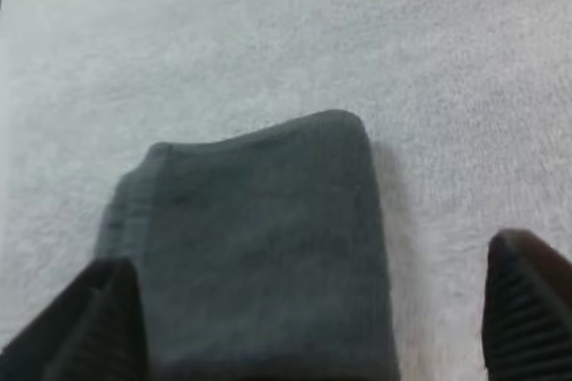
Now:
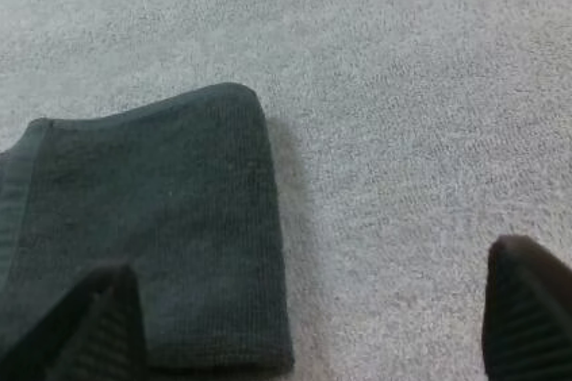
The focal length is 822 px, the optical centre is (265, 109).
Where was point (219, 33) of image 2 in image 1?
[324, 61]
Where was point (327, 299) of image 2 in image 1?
[432, 318]
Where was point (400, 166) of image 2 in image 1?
[503, 192]
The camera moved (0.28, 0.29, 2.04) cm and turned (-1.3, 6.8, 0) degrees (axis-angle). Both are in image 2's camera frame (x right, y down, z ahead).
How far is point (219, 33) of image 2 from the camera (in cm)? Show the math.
In image 1: (324, 61)
Lens distortion: small
With the camera's turn undone = (324, 61) rotated by (1.3, -6.8, 0) degrees = (226, 42)
Disparity in y = 42 - 33 = 9 px, too small to triangulate
Depth by eye: about 40.4 cm
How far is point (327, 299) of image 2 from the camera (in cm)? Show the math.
In image 1: (432, 318)
Lens distortion: small
With the camera's turn undone = (432, 318) rotated by (1.3, -6.8, 0) degrees = (332, 295)
Disparity in x = 332 - 327 = 5 px, too small to triangulate
Depth by eye: about 28.7 cm
